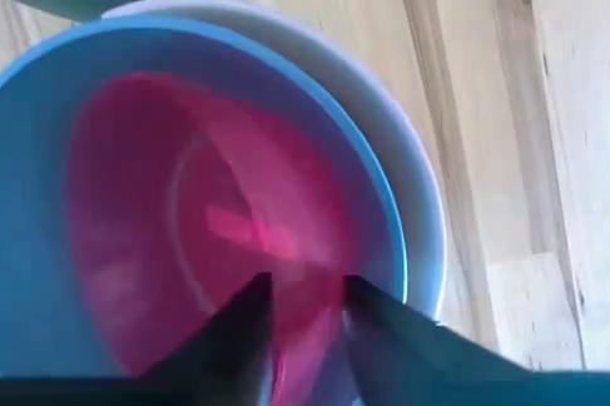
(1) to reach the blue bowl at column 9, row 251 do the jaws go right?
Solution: no
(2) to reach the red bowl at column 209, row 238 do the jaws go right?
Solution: no
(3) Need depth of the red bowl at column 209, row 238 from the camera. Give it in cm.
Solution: approx. 18.7 cm
